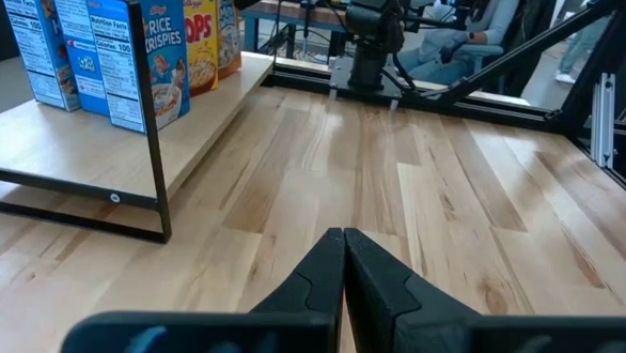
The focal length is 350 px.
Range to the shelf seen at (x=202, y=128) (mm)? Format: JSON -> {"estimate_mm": 358}
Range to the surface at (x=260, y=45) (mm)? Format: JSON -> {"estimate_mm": 1881}
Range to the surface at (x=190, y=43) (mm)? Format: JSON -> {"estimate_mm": 390}
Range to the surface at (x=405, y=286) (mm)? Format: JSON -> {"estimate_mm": 68}
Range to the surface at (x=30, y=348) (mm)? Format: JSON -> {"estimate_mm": 197}
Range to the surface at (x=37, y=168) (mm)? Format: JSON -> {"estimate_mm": 267}
